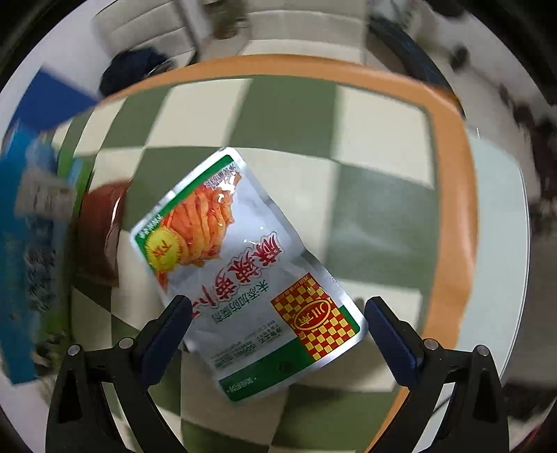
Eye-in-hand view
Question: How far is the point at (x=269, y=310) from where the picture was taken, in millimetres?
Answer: 118 millimetres

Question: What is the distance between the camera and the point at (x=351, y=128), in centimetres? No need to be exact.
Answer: 13 centimetres

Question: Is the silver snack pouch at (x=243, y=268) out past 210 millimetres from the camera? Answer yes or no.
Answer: No

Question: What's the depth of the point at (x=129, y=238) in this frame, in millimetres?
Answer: 135 millimetres

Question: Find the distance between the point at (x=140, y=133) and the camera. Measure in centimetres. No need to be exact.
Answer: 15 centimetres

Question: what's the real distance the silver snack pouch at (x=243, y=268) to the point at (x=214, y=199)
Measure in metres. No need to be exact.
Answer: 0.05 metres

